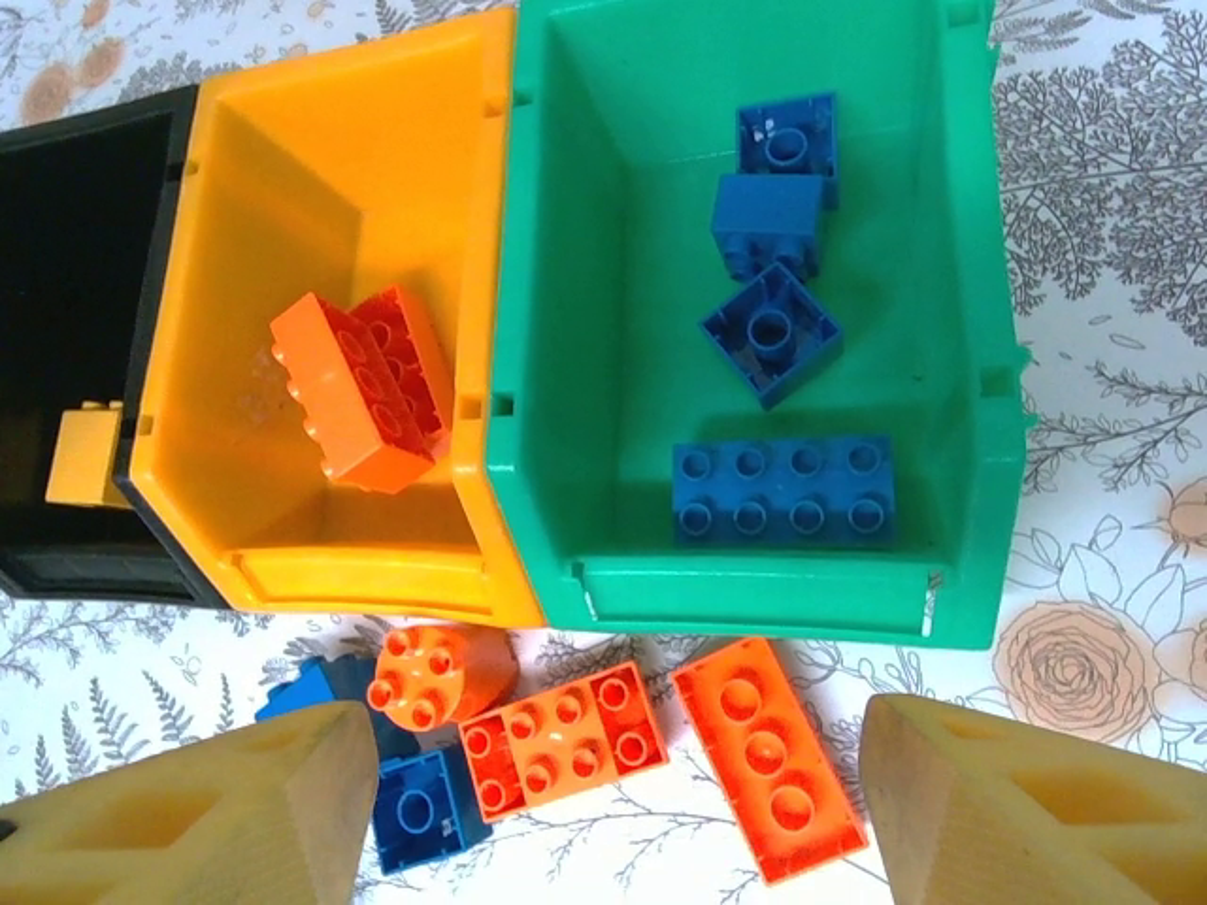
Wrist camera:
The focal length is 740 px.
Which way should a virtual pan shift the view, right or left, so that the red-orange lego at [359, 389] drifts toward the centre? left
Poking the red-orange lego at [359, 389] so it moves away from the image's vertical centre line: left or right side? right
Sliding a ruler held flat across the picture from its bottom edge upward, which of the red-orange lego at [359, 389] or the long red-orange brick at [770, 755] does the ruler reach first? the long red-orange brick
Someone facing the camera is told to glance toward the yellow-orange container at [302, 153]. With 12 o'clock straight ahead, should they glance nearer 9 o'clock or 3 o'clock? 3 o'clock
